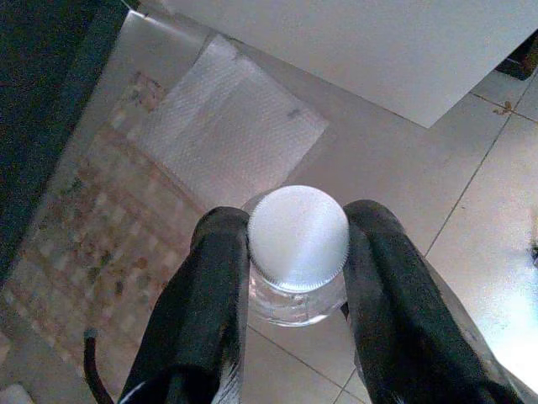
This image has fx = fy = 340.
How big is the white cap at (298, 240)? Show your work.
Real span ~ 3.1 cm
Edge pixels: (298, 186), (298, 292)
Span in the image = 292 - 186 = 106 px
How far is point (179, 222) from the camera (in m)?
0.708
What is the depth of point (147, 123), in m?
0.720
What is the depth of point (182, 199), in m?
0.705
